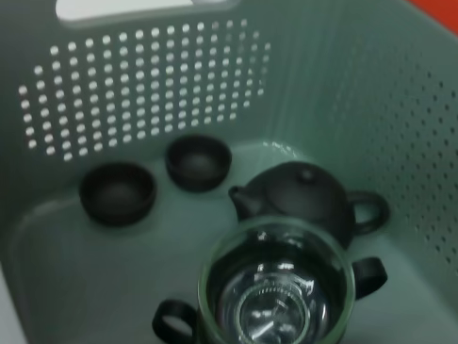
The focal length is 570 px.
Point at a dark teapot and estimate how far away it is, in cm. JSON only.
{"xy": [300, 189], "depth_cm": 37.8}
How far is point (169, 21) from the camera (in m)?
0.352
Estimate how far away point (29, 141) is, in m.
0.348
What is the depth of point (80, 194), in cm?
37.4
